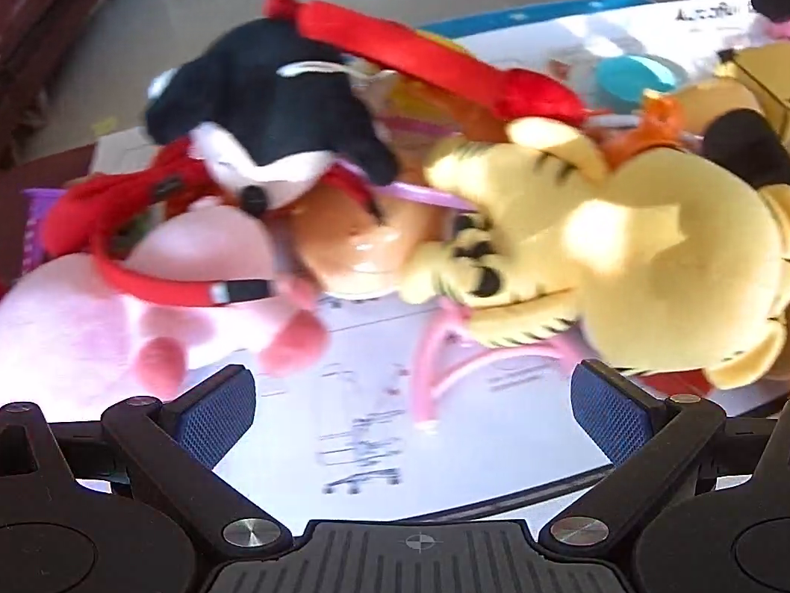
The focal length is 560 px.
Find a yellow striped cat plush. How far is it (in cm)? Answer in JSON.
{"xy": [664, 252], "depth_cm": 21.9}
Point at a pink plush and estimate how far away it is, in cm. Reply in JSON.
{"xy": [66, 343], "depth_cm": 22.0}
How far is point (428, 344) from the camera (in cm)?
30.8
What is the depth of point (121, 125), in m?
1.349
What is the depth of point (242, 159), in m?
0.269
